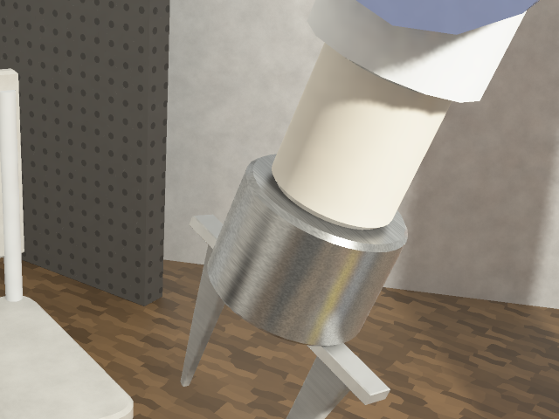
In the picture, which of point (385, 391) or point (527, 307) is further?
point (527, 307)

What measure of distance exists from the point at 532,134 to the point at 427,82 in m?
2.32

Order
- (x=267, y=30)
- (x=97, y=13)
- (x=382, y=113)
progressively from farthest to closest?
(x=267, y=30) → (x=97, y=13) → (x=382, y=113)

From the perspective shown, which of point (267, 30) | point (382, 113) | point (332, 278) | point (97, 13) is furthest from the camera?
point (267, 30)

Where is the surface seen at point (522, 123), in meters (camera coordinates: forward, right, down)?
(2.533, 0.676, -0.239)

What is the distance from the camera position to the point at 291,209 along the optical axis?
0.35 meters

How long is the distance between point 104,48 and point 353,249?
6.912 feet

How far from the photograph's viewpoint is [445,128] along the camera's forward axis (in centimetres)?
256.9

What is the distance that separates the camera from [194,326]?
442 millimetres

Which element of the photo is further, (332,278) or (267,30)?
(267,30)

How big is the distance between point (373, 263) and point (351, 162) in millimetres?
43

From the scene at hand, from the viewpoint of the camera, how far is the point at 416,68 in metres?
0.32

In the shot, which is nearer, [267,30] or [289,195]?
[289,195]

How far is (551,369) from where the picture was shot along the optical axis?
7.764 ft

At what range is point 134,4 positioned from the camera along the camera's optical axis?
7.430ft

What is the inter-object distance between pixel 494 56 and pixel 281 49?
2.27 m

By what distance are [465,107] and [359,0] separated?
230.4 cm

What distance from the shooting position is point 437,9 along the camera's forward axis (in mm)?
291

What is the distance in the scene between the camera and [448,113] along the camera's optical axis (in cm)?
255.4

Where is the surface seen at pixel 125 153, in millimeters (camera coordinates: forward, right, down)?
(2416, -408, -149)

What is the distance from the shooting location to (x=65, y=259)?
8.711 ft

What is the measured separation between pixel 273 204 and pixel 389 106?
0.195 ft

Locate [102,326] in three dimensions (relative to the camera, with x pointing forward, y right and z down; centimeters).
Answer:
(241.9, -46.9, 30.9)
